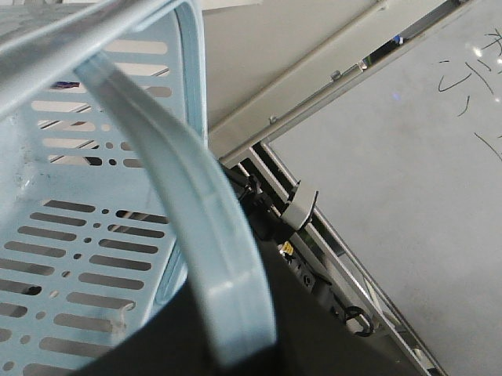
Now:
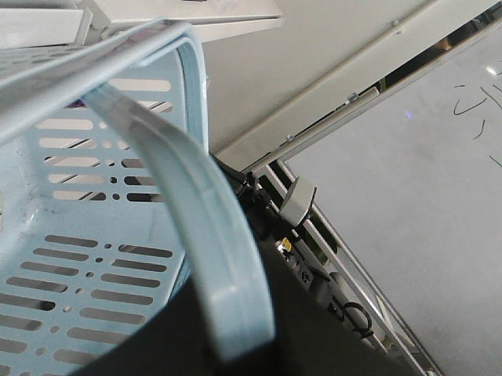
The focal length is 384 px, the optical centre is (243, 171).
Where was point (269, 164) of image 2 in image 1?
[252, 146]
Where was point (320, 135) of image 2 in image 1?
[304, 115]
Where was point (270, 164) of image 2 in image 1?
[253, 146]
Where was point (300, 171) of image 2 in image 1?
[285, 154]
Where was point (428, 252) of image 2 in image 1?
[414, 231]
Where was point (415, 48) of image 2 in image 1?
[400, 25]
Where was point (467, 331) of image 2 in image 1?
[452, 309]
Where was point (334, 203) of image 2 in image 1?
[319, 184]
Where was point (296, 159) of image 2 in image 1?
[280, 141]
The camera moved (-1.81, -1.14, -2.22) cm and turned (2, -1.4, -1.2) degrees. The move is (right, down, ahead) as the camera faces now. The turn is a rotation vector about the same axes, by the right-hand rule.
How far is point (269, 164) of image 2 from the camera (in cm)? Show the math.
Match in image 1: (252, 146)
Lens distortion: small
Corrected for the turn = (252, 146) rotated by (-2, 1.4, 1.2) degrees = (262, 160)
Disparity in x = 262 - 269 = -7 px, too small to triangulate
Estimated depth ≈ 107.2 cm
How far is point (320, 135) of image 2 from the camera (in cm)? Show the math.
Match in image 1: (304, 115)
Lens distortion: small
Corrected for the turn = (304, 115) rotated by (-2, 1.4, 1.2) degrees = (314, 130)
Disparity in x = 314 - 320 = -6 px, too small to triangulate
Estimated depth ≈ 100.8 cm
